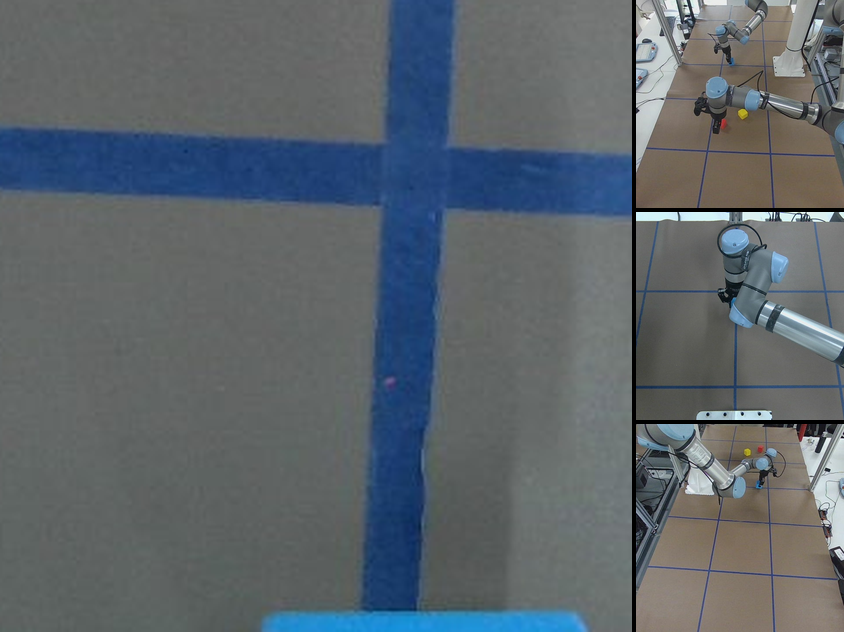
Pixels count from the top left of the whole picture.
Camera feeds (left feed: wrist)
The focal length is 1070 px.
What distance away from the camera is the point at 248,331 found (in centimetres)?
17.4

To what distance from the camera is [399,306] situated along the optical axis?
0.566 feet

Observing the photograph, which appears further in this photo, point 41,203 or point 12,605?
point 12,605

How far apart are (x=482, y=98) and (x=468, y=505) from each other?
2.68 inches

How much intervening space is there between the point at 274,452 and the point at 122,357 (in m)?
0.030

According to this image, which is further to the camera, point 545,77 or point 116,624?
point 116,624

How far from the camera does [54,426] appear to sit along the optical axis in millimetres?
180

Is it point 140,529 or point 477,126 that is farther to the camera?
point 140,529

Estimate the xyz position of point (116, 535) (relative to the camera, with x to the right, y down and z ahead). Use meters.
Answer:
(-0.034, 0.037, 0.185)

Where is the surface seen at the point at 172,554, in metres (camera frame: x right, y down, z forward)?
(-0.024, 0.040, 0.186)

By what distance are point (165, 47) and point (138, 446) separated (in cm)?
6.6

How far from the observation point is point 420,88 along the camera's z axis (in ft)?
0.533

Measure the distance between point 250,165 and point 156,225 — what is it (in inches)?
0.71

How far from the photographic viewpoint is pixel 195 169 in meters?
0.167

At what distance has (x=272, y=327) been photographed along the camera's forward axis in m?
0.174

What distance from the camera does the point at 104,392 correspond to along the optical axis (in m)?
0.178

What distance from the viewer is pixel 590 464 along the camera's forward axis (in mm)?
179
